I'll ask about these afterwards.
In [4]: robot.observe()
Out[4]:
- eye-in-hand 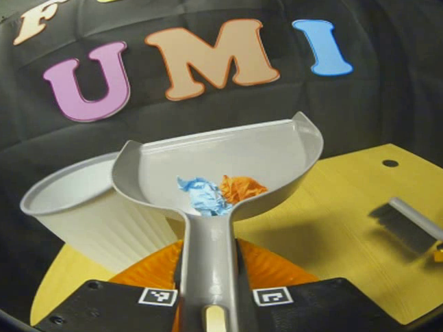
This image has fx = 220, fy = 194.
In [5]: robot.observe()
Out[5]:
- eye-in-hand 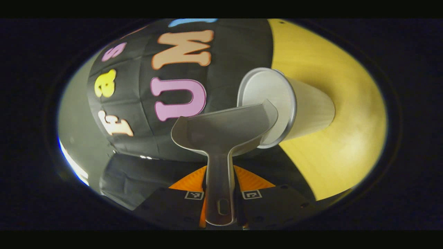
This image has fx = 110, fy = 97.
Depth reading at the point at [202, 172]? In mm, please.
108 mm

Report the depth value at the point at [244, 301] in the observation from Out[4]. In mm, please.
69 mm

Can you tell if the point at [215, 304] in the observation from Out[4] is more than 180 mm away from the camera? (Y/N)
N

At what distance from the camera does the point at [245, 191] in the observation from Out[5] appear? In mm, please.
66 mm

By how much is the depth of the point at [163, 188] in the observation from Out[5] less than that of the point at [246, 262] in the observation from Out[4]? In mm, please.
36 mm

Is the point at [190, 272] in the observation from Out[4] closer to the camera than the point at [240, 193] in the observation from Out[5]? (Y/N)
N

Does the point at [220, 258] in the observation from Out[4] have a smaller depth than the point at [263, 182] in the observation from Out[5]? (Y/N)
N

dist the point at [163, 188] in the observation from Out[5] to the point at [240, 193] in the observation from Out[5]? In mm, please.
60 mm

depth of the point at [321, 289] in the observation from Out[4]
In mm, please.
65 mm

